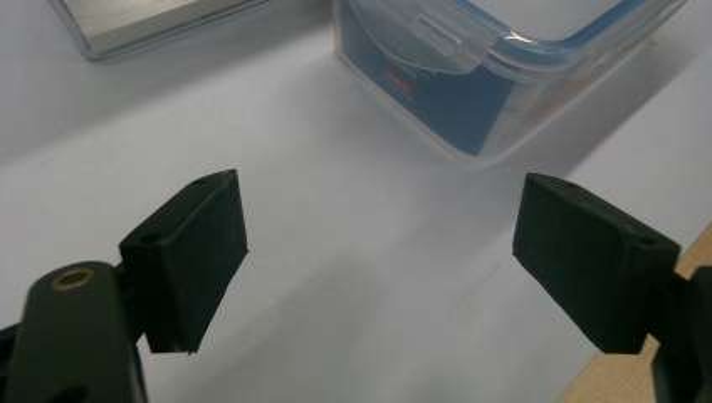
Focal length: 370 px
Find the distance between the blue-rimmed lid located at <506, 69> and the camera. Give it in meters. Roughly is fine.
0.12
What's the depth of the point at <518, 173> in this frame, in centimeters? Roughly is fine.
17
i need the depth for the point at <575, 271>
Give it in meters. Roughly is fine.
0.08
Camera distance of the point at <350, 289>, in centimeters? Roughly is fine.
14
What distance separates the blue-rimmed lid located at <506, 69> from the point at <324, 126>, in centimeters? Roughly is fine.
9
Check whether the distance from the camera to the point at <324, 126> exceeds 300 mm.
No.
